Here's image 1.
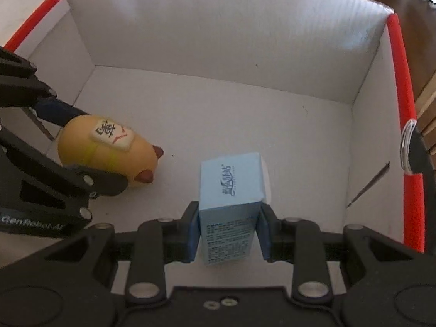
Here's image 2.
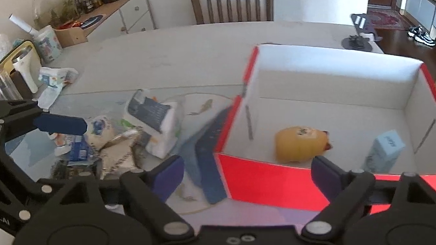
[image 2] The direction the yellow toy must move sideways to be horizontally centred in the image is left.
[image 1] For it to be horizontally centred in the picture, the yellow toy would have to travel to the right.
